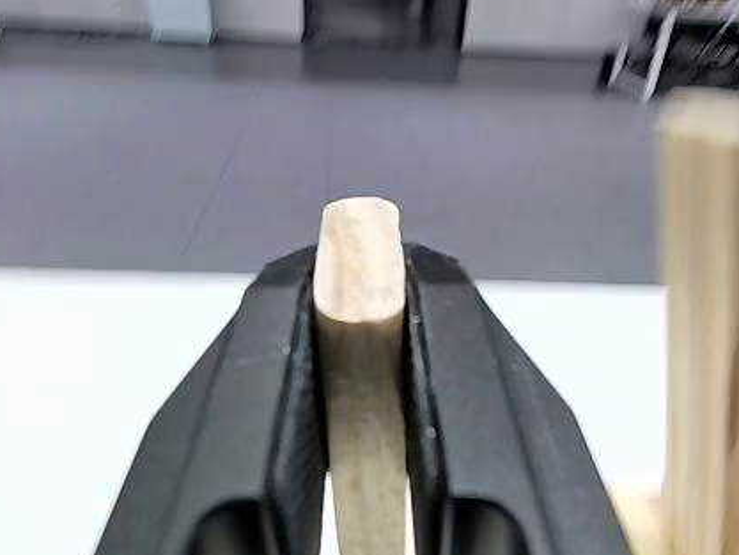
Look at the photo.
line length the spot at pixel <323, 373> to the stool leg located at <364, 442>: 14 mm
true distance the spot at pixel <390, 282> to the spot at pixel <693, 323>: 148 mm
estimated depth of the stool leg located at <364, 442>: 83 mm
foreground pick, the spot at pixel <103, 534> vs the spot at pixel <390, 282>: the spot at pixel <103, 534>
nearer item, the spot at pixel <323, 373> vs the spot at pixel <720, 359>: the spot at pixel <323, 373>
